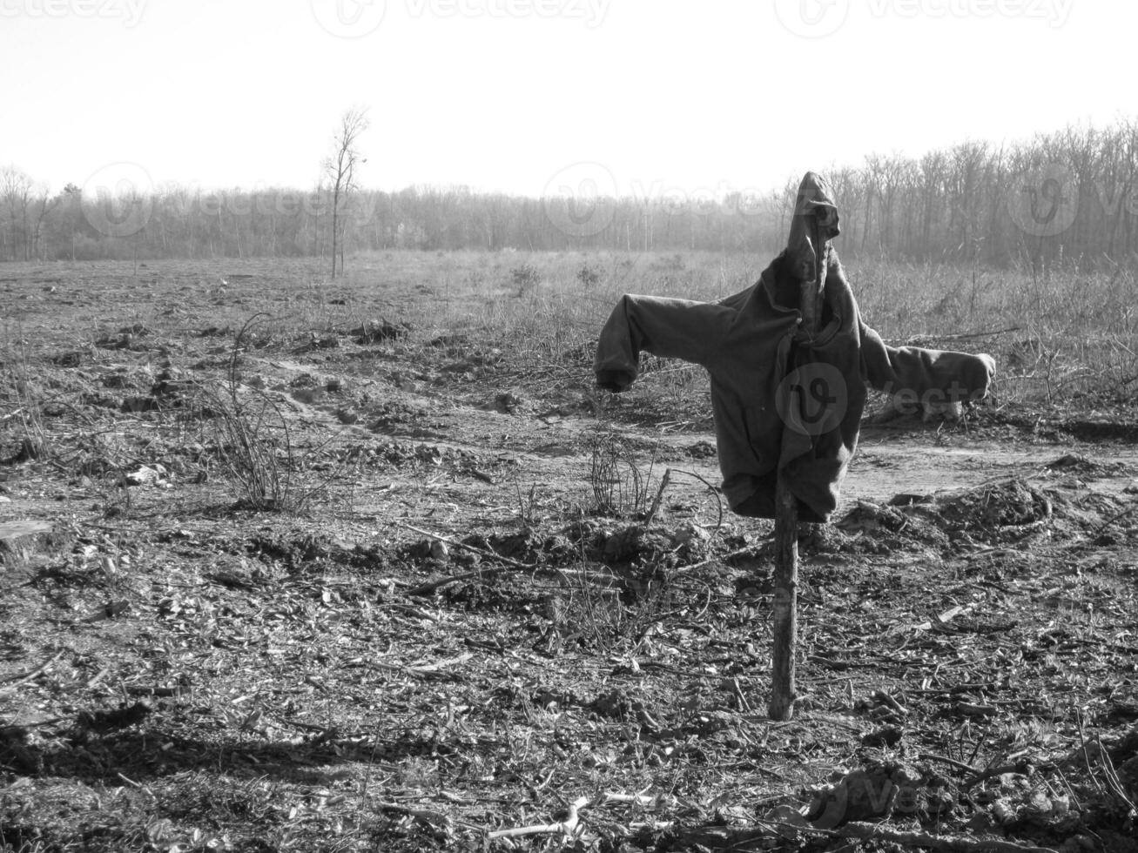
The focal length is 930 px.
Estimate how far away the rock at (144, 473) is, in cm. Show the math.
Opposite edges: (125, 476), (167, 474)
Actual size ≈ 27.3 cm
Apparent size = √((167 − 125)² + (476 − 474)²) = 42 px
Distance = focal length × actual size ÷ apparent size = 930 × 27.3 ÷ 42 = 604.5 cm
